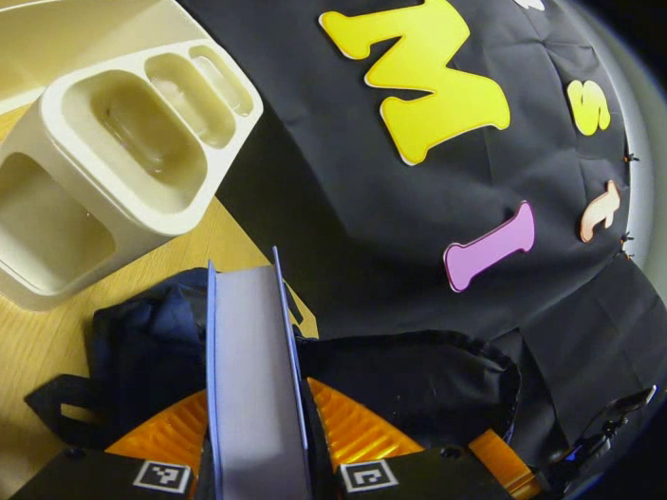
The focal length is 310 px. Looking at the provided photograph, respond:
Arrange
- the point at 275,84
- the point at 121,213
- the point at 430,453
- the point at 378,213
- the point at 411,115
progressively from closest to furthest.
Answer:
the point at 430,453 < the point at 121,213 < the point at 275,84 < the point at 411,115 < the point at 378,213

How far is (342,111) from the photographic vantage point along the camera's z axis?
1.501ft

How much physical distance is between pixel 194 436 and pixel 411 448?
8.0 centimetres

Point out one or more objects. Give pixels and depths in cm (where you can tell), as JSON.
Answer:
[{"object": "dark blue schoolbag", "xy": [144, 355], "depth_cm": 16.4}, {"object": "cream bookshelf", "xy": [64, 144]}, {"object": "pale book", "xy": [251, 391], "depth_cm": 10.7}]

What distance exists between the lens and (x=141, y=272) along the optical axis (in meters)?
0.243

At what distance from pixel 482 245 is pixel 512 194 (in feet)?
0.532

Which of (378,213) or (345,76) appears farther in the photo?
(378,213)

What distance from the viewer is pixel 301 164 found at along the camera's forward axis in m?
0.491

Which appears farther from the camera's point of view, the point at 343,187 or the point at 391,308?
the point at 391,308

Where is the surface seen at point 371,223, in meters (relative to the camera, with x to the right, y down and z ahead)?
(0.075, -0.058, 0.581)

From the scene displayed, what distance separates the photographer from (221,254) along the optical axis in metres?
0.443

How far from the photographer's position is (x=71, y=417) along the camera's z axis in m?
0.099

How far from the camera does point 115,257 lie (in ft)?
0.389

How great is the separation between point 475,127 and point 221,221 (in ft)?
1.747

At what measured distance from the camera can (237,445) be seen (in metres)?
0.088

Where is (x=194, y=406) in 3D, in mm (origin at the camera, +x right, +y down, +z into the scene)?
(-57, 78, 104)

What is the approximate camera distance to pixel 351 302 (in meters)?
0.691

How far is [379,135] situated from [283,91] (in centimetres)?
18.7
